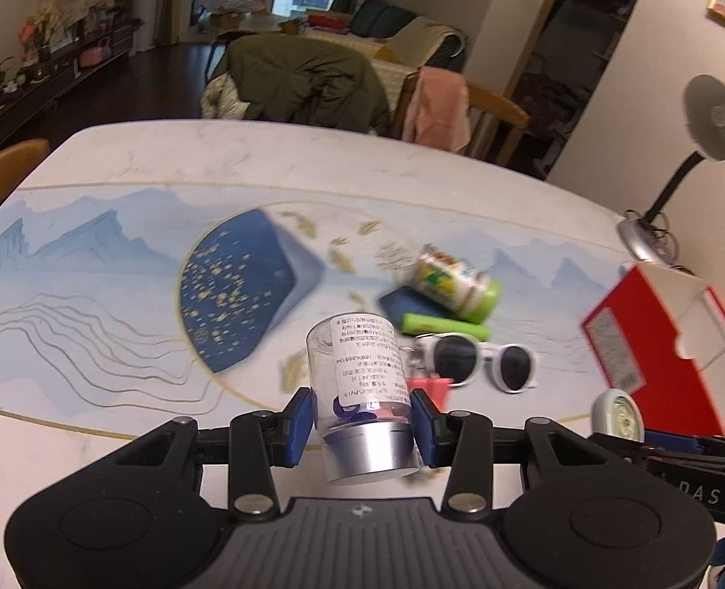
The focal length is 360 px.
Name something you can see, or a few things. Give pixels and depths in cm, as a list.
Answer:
- silver lid [370, 453]: 11.6 cm

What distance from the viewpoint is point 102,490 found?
0.051m

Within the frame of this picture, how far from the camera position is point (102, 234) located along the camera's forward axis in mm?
294

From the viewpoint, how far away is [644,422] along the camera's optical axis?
0.271 meters

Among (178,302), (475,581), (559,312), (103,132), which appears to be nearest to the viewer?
(475,581)

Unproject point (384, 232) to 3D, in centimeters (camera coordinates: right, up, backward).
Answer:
(2.4, 6.7, -39.1)

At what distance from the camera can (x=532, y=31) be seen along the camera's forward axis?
151.2 cm

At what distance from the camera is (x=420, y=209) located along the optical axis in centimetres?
44.1

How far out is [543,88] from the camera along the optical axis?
3.199 meters

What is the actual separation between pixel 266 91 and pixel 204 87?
1.931 m

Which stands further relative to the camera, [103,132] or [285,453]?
[103,132]

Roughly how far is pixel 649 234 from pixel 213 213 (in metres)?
0.806

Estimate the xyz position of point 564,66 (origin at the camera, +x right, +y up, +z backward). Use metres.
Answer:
(2.470, 2.833, -3.335)

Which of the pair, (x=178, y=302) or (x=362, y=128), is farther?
(x=362, y=128)

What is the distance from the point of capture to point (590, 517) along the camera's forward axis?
46 millimetres

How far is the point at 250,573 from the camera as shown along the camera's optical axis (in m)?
0.040

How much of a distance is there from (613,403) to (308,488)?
201 millimetres

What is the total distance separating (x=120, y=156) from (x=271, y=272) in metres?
0.302
